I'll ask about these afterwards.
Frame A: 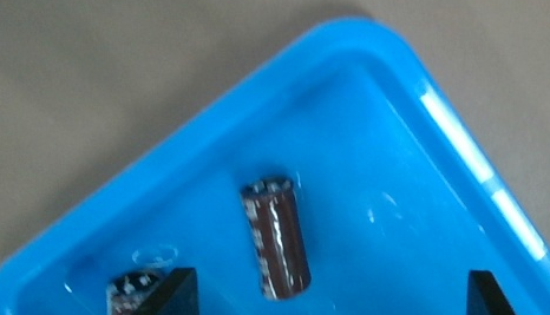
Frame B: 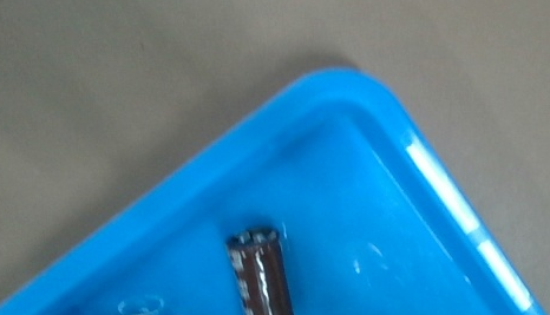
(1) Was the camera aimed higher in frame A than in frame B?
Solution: no
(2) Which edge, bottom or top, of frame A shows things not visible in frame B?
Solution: bottom
